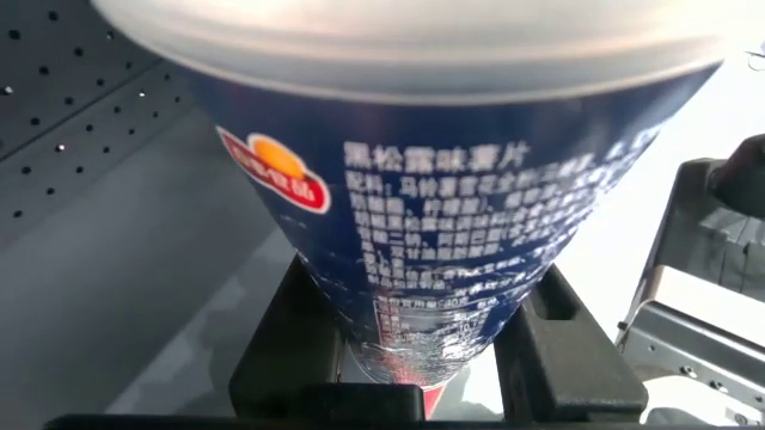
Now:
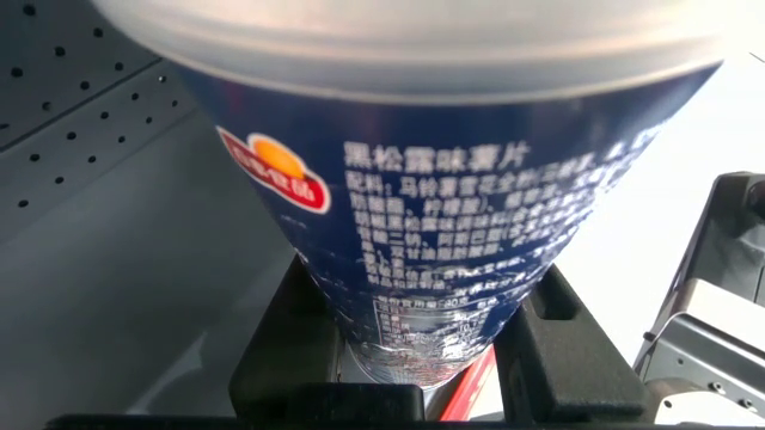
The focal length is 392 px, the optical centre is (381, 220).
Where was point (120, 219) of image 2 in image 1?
[106, 224]
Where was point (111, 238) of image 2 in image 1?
[98, 242]
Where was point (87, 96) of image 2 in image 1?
[73, 110]
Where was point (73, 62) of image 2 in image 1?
[58, 79]
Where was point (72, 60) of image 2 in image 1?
[57, 77]
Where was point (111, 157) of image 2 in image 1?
[98, 167]
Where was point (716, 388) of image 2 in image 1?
[687, 372]
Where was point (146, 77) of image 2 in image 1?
[128, 90]
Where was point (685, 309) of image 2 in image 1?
[653, 297]
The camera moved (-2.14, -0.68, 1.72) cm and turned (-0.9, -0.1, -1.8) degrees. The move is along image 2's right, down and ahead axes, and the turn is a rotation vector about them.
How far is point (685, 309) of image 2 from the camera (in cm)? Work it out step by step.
In image 1: (653, 297)
Lens distortion: small
Corrected for the turn = (653, 297) rotated by (0.9, 0.1, 1.8) degrees = (651, 299)
Shift in x = 651 - 685 = -34 px
Pixels from centre = 651 - 381 = 270 px
Depth = (focal length * move right - pixels from centre * move ahead) / shift = (392 * (-2.14) - 270 * 1.72) / (-34) = (-838.88 - 464.4) / (-34) = -1303.28 / (-34) = 38.3 cm
